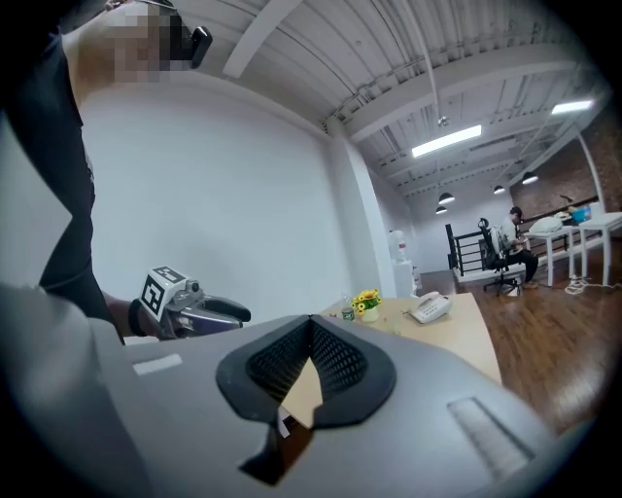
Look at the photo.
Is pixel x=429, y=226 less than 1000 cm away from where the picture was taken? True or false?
True
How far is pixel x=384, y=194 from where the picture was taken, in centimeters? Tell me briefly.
The range from the camera to pixel x=384, y=194 is 318.3 cm.
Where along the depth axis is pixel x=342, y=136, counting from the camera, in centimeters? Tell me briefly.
Pixel x=342, y=136 lies at roughly 155.3 cm from the camera.
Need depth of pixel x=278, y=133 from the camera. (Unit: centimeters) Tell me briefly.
The estimated depth of pixel x=278, y=133 from the camera is 116.2 cm.
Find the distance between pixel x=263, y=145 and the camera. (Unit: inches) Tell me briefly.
Relative to the camera, pixel x=263, y=145 sits at a depth of 40.3 in.
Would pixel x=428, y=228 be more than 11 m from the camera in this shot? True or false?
False
